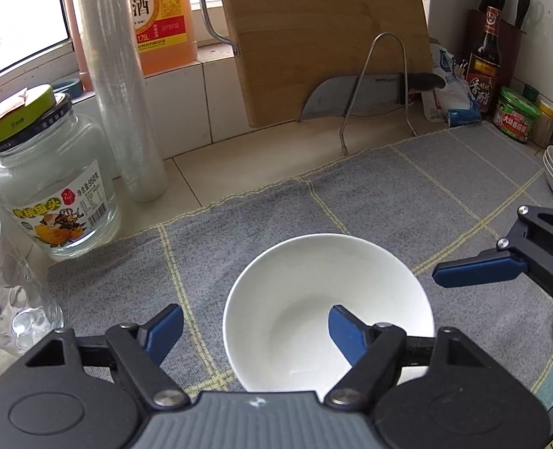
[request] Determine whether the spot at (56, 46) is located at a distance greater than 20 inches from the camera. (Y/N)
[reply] N
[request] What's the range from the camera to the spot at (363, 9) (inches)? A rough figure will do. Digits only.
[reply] 12
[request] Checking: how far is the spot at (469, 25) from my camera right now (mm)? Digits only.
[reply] 446
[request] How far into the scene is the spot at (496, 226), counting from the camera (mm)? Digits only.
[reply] 273
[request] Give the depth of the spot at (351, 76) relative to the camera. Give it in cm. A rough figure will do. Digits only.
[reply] 31
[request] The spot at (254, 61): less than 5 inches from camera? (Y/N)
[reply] N
